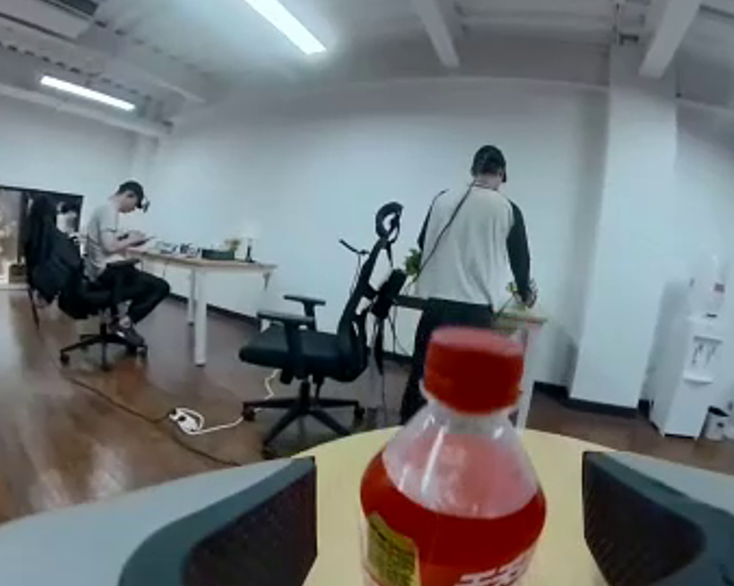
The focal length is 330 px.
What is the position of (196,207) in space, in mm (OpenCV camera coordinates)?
(-1855, -905, 3448)

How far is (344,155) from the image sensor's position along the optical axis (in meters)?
2.647

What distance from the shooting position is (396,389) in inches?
78.41

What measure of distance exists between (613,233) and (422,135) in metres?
1.556

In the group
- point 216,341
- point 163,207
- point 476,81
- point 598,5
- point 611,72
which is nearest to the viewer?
point 598,5

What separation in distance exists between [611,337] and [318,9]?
2.997 metres

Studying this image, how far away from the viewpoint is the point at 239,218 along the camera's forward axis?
10.370 feet

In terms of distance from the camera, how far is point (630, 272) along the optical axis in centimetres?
160.9

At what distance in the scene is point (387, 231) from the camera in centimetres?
141.0

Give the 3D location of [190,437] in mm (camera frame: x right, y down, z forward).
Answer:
(-800, 622, 1361)

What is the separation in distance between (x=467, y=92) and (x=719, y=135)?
1.865 m

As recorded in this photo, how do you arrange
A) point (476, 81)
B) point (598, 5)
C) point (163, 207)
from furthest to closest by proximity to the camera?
point (163, 207) > point (476, 81) > point (598, 5)

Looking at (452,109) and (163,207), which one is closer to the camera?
(452,109)

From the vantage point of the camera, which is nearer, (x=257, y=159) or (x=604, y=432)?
(x=604, y=432)

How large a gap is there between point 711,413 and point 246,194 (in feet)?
13.285

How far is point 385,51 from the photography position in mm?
2409

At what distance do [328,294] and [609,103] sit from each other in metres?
2.520

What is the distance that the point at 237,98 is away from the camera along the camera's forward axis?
3.191 metres

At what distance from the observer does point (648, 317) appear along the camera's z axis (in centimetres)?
156.6

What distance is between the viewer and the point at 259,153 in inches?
119.95

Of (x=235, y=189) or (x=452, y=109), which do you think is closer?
(x=452, y=109)

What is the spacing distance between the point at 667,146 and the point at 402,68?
2070 mm

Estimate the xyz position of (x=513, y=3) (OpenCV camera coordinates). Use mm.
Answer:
(778, -1774, 1459)
